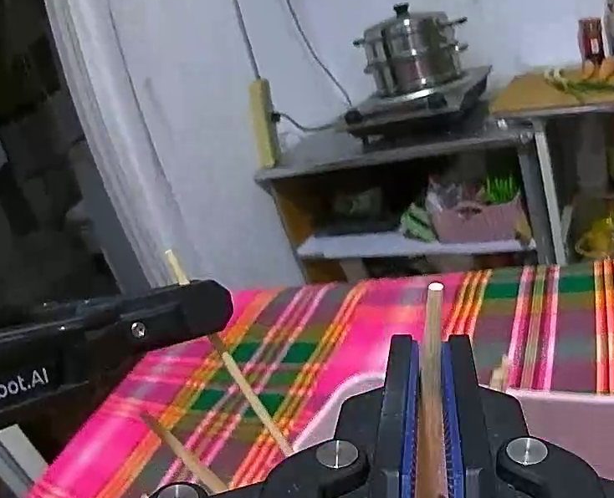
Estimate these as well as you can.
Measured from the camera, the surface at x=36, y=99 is 261.8 centimeters away.
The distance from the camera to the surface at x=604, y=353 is 35.8 centimeters.
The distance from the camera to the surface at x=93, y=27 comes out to 104.4 centimeters.
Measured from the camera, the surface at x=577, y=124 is 117.3 centimeters away.
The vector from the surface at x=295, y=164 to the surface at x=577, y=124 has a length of 75.0 centimeters.
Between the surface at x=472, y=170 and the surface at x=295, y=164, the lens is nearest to the surface at x=472, y=170.
